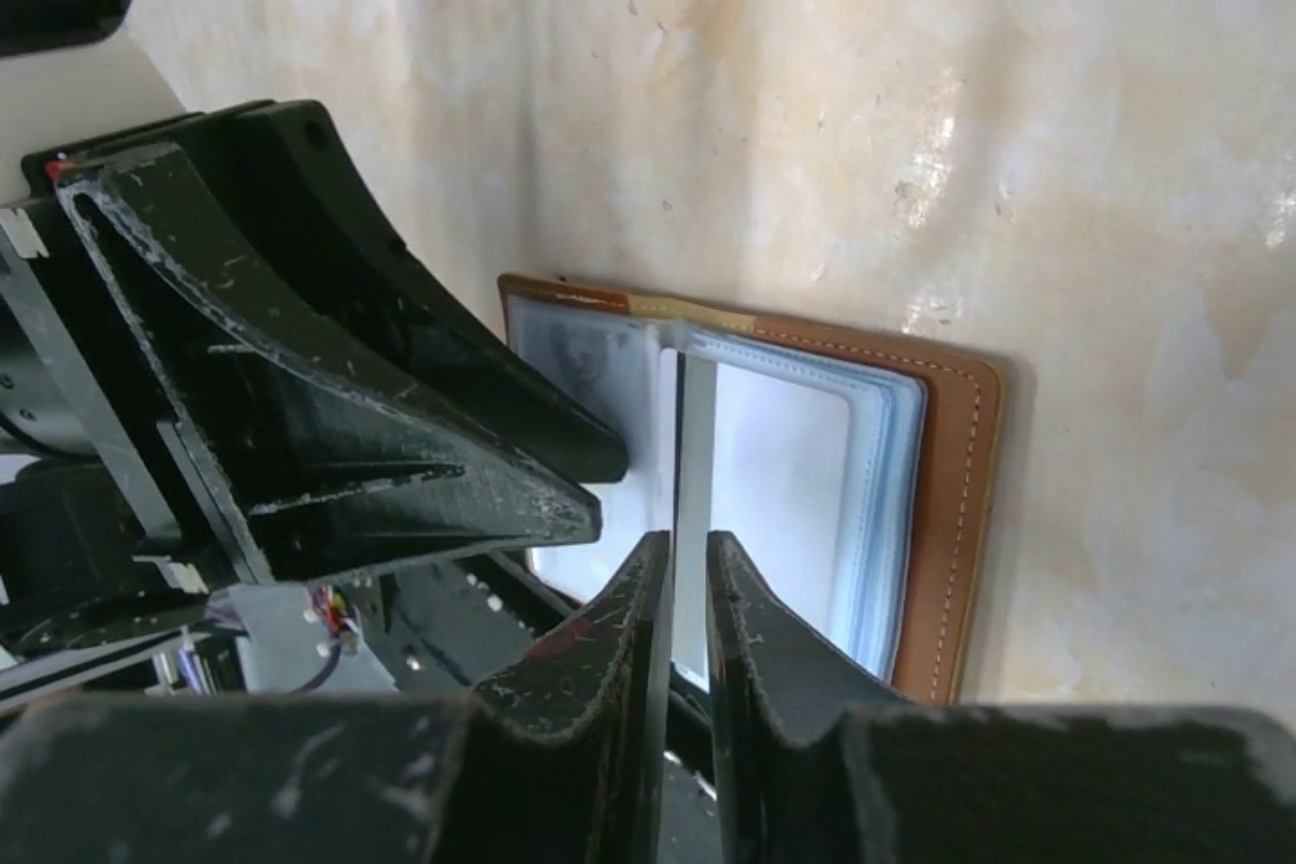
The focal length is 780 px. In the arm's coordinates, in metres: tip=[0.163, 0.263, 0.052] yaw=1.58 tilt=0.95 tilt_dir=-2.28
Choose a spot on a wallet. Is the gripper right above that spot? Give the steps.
Wallet: at (854, 414)
Where the gripper would land: (797, 501)
Offset right in the image ≈ 0.013 m
Offset up in the image ≈ 0.022 m
Image right, in the arm's axes = (cos(yaw), sin(yaw)) = (cos(1.58), sin(1.58)) = (-0.009, 1.000)
Image up, in the arm's axes = (-sin(yaw), cos(yaw)) = (-1.000, -0.009)
Move = offset right × image right + offset up × image up = 0.013 × (-0.009, 1.000) + 0.022 × (-1.000, -0.009) = (-0.022, 0.013) m
Goal = tip + move = (0.163, 0.263) + (-0.022, 0.013) = (0.141, 0.276) m
Distance to move = √((-0.022)² + 0.013²) = 0.026 m
Lined up (within 0.02 m)? 0.026 ≥ 0.02, so no
